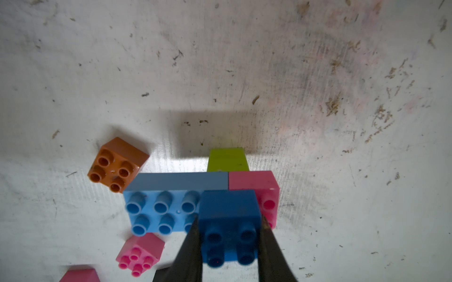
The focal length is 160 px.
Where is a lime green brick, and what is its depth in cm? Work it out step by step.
Pixel: (226, 160)
Endpoints: (208, 161), (246, 159)
Apparent size = sqrt((246 - 208)**2 + (161 - 159)**2) = 38 px
True size ~ 3.1 cm
Depth = focal length * true size / apparent size = 160 * 3.1 / 38 = 13.1 cm
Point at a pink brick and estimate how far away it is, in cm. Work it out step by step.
Pixel: (140, 254)
Endpoints: (124, 243), (156, 263)
Apparent size = sqrt((156 - 124)**2 + (263 - 243)**2) = 38 px
True size ~ 3.9 cm
Depth = focal length * true size / apparent size = 160 * 3.9 / 38 = 16.4 cm
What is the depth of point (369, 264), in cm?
22.5
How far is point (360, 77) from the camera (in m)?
0.141
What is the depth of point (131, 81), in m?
0.125
